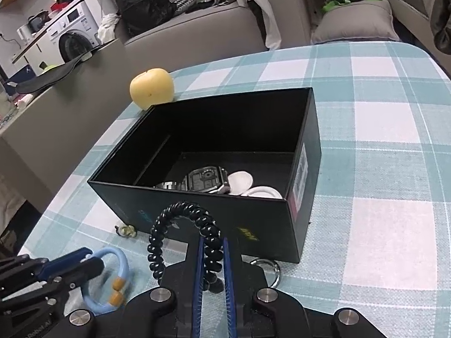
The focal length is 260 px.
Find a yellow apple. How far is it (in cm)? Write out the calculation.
Location: (152, 87)
Edges: (130, 95), (173, 81)
Size in pixels = sqrt((173 - 130)^2 + (95 - 81)^2) = 45 px
Physical size ≈ 7.4 cm
Distance from the camera = focal length * physical size / size in pixels = 260 * 7.4 / 45 = 42.8 cm
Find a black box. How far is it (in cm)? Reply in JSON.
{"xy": [264, 134], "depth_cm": 25.1}
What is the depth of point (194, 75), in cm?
51.8
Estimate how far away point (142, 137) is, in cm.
26.7
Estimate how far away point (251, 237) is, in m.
0.170
